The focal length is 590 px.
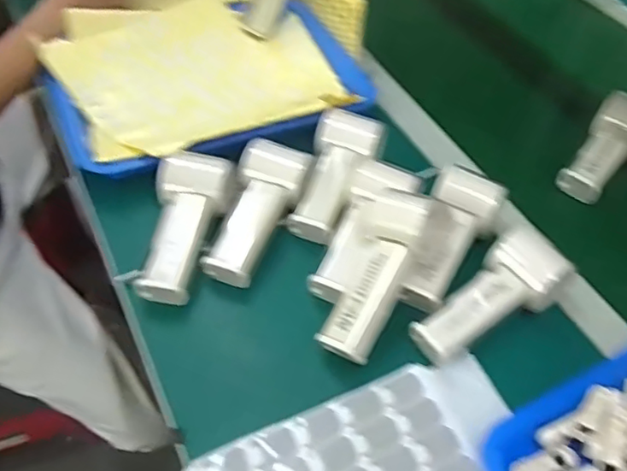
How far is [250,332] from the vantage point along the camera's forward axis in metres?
0.551

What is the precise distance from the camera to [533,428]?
43.0 cm

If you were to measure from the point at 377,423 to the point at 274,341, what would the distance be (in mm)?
143

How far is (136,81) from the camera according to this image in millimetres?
704

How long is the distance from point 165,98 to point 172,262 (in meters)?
0.242

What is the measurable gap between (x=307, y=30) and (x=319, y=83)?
11.5 centimetres

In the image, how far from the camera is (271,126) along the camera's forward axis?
621 mm

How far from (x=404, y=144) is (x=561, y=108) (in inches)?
23.22

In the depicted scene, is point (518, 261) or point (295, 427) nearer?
point (295, 427)

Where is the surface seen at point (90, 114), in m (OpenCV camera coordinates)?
(-0.242, -0.130, 0.681)

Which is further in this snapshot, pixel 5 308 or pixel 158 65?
pixel 5 308

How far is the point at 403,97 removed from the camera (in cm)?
75.8

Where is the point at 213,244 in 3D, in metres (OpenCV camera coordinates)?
(-0.089, 0.009, 0.549)

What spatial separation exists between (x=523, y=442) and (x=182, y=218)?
0.350 meters

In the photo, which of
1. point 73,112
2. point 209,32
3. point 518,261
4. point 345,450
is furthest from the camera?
point 209,32

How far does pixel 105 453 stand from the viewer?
1.192 m

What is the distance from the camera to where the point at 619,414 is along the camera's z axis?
0.431 meters

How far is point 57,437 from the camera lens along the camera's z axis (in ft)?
3.871

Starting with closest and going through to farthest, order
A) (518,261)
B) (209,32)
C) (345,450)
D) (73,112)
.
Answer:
(345,450)
(518,261)
(73,112)
(209,32)

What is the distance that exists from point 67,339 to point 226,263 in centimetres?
43.6

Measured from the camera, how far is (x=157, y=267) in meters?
0.525

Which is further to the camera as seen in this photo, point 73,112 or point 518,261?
point 73,112

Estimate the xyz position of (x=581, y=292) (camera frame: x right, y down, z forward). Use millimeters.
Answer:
(245, 53, 520)
